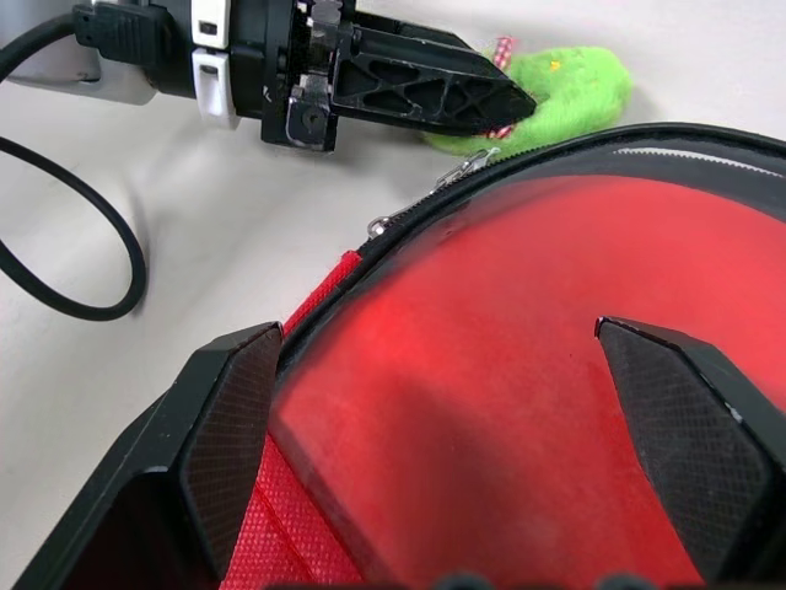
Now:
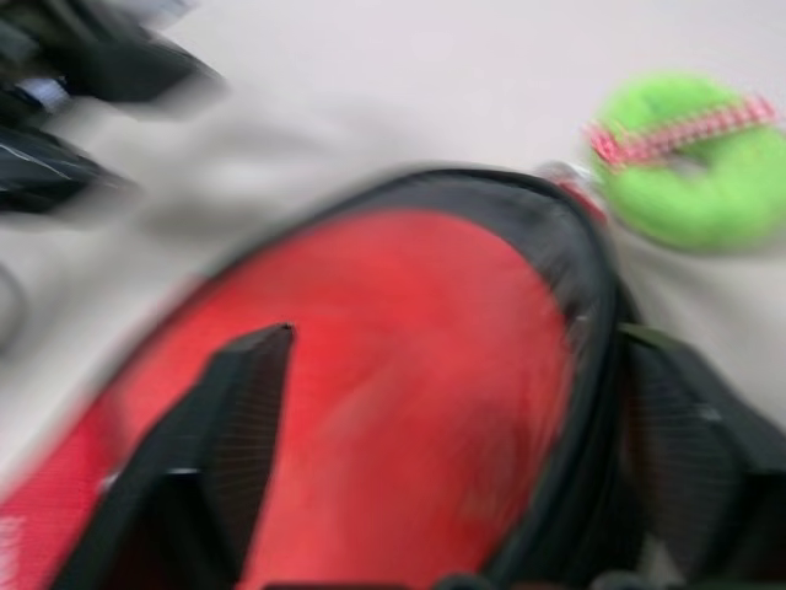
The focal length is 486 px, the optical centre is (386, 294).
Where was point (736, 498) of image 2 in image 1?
on the gripper
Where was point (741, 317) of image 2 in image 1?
out of view
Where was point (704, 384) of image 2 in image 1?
on the gripper
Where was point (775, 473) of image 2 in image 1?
on the gripper
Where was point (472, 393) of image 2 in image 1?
hidden
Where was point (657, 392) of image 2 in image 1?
on the gripper
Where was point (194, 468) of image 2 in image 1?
on the gripper
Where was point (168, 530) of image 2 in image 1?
on the gripper
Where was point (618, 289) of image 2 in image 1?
out of view
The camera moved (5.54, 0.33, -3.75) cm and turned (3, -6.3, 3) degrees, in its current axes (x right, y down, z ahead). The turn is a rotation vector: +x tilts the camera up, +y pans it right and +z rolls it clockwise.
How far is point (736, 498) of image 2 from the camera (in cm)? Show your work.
Match in image 1: it moves with the camera, so can't triangulate
Depth by eye ≈ 6.2 cm
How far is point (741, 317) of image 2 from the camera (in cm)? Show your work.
Match in image 1: out of view, so can't triangulate
Depth by eye ≈ 14.9 cm
